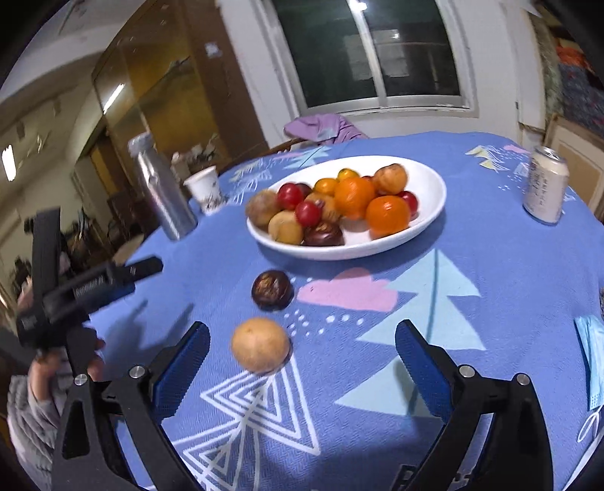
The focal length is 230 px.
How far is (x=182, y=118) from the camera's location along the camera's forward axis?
1.373m

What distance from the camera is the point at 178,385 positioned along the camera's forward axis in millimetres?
72

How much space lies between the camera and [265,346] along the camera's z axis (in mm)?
154

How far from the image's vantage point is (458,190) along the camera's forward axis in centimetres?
27.5

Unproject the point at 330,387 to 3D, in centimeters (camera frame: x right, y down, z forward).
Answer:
(1.9, 8.9, 14.2)

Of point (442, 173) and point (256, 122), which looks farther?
point (256, 122)

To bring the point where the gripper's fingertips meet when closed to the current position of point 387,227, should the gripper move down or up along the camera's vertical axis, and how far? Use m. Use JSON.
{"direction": "up", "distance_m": 0.065}

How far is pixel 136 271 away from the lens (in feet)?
0.530

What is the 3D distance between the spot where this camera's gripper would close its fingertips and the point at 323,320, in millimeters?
63

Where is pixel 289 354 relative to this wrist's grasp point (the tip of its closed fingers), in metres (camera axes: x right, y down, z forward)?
(-0.012, 0.040, 0.043)

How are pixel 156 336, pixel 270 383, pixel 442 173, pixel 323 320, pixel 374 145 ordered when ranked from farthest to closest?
1. pixel 374 145
2. pixel 442 173
3. pixel 156 336
4. pixel 323 320
5. pixel 270 383

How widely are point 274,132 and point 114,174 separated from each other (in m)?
3.327

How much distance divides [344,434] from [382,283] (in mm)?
130

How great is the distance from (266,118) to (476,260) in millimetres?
1546

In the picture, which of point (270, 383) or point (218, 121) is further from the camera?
point (218, 121)

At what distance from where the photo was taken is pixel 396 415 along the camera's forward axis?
11.2 centimetres

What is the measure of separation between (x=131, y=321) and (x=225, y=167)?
3.431 feet

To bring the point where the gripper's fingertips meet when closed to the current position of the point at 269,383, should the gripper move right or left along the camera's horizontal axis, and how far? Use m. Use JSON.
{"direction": "left", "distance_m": 0.027}

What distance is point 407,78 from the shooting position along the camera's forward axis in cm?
98.1

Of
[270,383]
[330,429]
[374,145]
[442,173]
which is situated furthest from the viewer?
[374,145]

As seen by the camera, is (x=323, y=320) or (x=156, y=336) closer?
(x=323, y=320)

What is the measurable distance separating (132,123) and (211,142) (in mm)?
787

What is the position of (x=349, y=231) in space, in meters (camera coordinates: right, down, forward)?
(0.052, -0.030, 0.257)

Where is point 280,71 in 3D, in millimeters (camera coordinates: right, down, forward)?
(-148, -1189, 1127)

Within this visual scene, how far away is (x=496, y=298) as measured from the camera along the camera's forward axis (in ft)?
0.474

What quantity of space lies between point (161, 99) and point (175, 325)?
183.2 cm

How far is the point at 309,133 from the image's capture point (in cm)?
107.5
